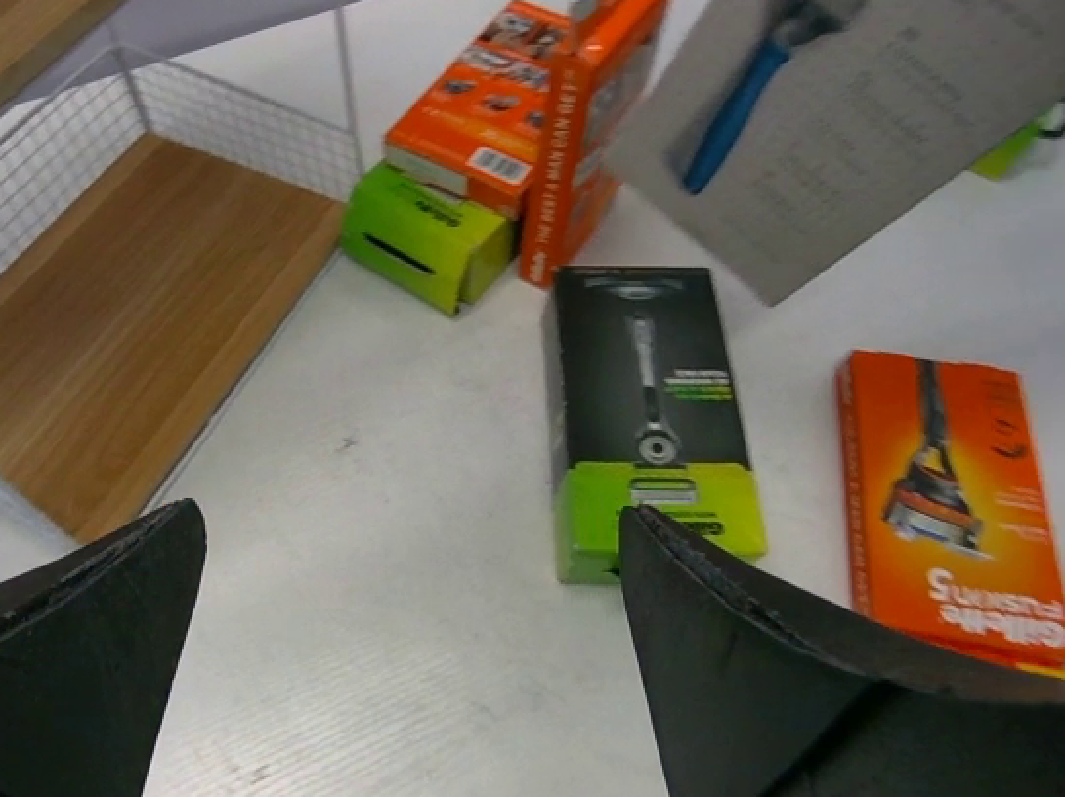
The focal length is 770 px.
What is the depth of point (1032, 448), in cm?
43.2
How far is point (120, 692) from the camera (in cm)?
11.1
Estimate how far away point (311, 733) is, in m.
0.39
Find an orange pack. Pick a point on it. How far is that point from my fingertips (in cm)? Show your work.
Where the fingertips would meet: pixel (413, 517), depth: about 14.9 cm
Orange pack: pixel (948, 528), depth: about 40.9 cm
Ahead = object depth - fingertip depth = 40.9 - 14.9 = 26.0 cm
Right of the fingertips: about 27.9 cm
Down from the fingertips: about 3.6 cm
Distance = sqrt(ahead^2 + right^2 + down^2) = sqrt(26.0^2 + 27.9^2 + 3.6^2) = 38.3 cm
